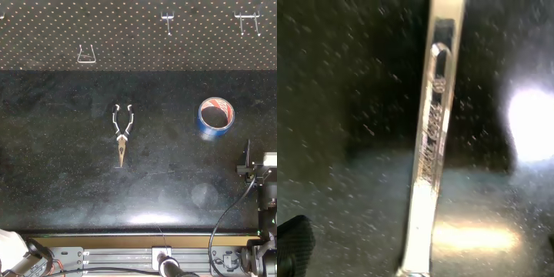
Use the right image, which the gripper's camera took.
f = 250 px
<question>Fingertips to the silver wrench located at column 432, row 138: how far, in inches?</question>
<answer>I'd put it at 1.5 inches.</answer>
